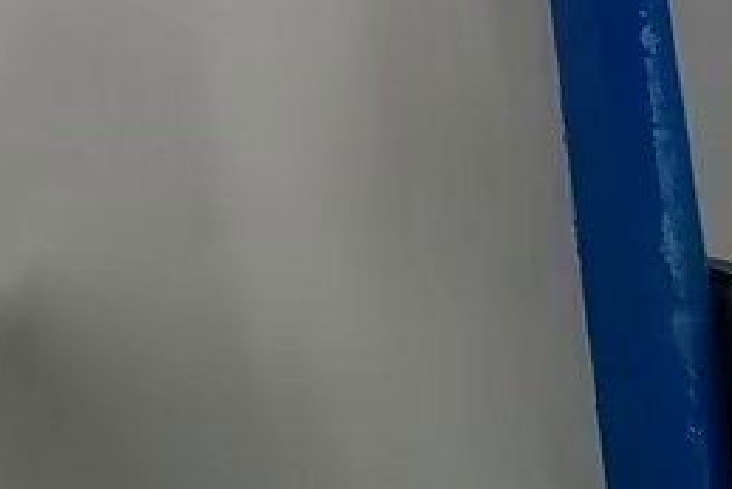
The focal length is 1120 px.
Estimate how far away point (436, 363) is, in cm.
10.5
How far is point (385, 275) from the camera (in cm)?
10.7
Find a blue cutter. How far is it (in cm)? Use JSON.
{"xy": [626, 86], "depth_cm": 9.6}
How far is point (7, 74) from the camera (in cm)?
11.8
